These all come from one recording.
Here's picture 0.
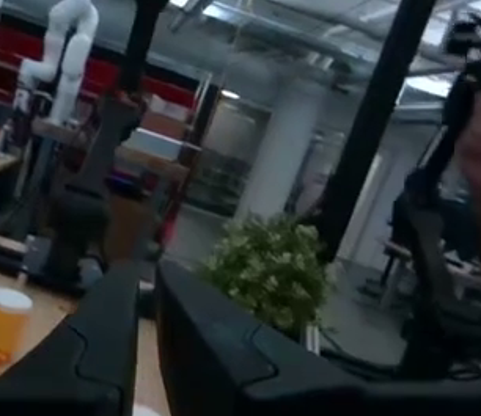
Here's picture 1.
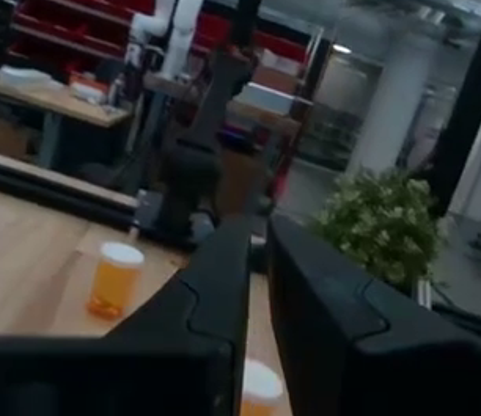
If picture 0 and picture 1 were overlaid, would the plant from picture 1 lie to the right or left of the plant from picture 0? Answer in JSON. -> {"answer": "right"}
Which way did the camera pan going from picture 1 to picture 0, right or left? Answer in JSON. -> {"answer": "right"}
